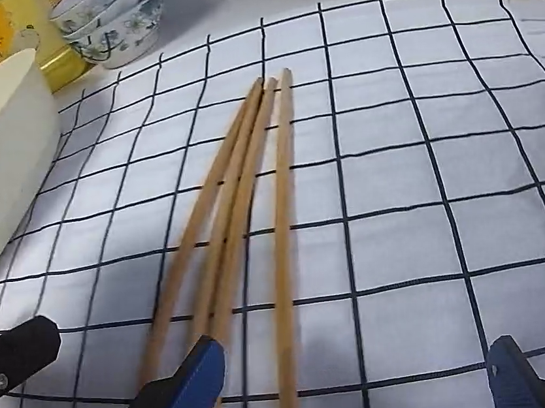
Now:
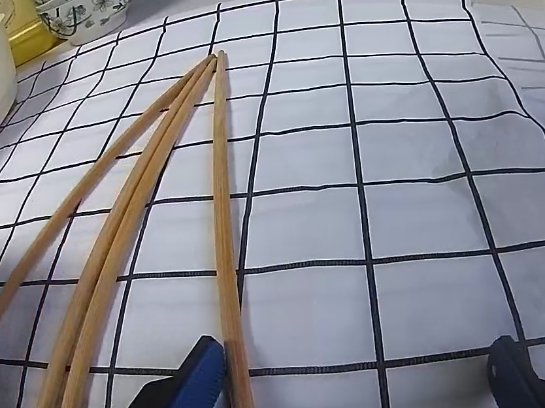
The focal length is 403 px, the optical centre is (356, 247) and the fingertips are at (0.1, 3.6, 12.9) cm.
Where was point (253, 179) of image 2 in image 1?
[345, 204]
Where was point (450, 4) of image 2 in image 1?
[489, 4]
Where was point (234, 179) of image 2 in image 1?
[322, 204]
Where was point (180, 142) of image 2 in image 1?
[261, 169]
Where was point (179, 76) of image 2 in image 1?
[239, 97]
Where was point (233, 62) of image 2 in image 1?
[294, 80]
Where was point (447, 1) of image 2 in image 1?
[486, 1]
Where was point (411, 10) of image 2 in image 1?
[453, 12]
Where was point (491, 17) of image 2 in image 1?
[528, 15]
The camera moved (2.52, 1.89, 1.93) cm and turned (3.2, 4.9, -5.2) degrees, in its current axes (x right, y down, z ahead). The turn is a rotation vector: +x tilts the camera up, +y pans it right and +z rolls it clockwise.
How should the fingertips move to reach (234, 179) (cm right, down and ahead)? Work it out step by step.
Same point in image 1: (322, 204)
Lens distortion: too large to triangulate
Depth ≈ 17.2 cm
Right of the camera ≈ -5.4 cm
Down from the camera ≈ -3.0 cm
Offset = (right, down, depth) - fingertips = (-5.4, -3.0, 17.2) - (0.1, 3.6, 12.9) = (-5.5, -6.6, 4.3) cm
Would the fingertips close on that exact spot? no
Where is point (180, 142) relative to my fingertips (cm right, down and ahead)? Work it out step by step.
Same point in image 1: (261, 169)
Lens distortion: too large to triangulate
Depth ≈ 18.9 cm
Right of the camera ≈ -9.1 cm
Down from the camera ≈ -5.4 cm
Offset = (right, down, depth) - fingertips = (-9.1, -5.4, 18.9) - (0.1, 3.6, 12.9) = (-9.2, -9.0, 6.0) cm
Would the fingertips close on that exact spot? no
